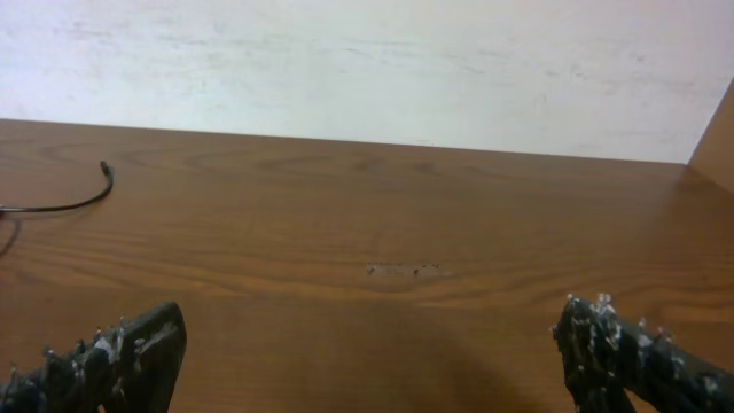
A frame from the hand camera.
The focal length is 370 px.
Estimate the distance from the camera to the spot at pixel (150, 197).
a: 215 mm b: 438 mm c: 892 mm d: 1817 mm
-> b
From where the camera stands, is the spot at pixel (516, 244) or the spot at pixel (21, 349) closer?
a: the spot at pixel (21, 349) b: the spot at pixel (516, 244)
-> a
What is the depth value of the spot at pixel (412, 124)?
a: 1189 mm b: 602 mm
-> b
How far do you reckon the spot at pixel (516, 244) is from the spot at pixel (21, 349)?
a: 441 mm b: 209 mm
-> a
Camera-to-spot at pixel (54, 166) range?
a: 265 mm b: 481 mm
-> b
Estimate the distance from the camera to the spot at pixel (249, 39).
a: 255 mm b: 538 mm
-> b
How far does the camera sit from the spot at pixel (577, 178)?
a: 801 mm b: 557 mm
-> b
